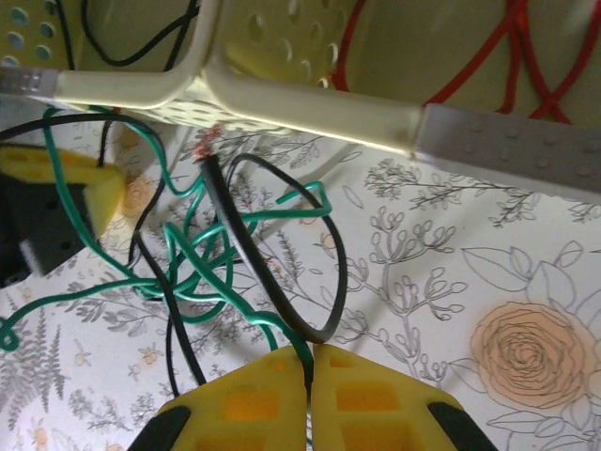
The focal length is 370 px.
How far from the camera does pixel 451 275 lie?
0.488ft

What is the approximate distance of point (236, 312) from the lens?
191mm

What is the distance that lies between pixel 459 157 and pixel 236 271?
142 mm

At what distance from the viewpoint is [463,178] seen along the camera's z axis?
14.9 cm

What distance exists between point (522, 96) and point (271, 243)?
12.4cm

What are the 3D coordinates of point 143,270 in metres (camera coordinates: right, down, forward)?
(-0.096, 0.027, 0.220)

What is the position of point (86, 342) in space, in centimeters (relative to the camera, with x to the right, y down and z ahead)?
(-14.2, 7.7, 23.7)

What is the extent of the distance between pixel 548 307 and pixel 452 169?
0.298 ft

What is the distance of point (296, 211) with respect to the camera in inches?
6.77

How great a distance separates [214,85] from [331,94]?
3.4cm

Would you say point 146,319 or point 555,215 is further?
point 146,319

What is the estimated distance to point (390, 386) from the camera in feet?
0.227

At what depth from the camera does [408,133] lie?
0.253 ft

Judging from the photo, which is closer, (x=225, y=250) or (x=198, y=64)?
(x=198, y=64)

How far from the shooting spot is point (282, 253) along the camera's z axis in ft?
0.596

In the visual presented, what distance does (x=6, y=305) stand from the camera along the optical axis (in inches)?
10.94

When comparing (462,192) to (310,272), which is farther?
(310,272)
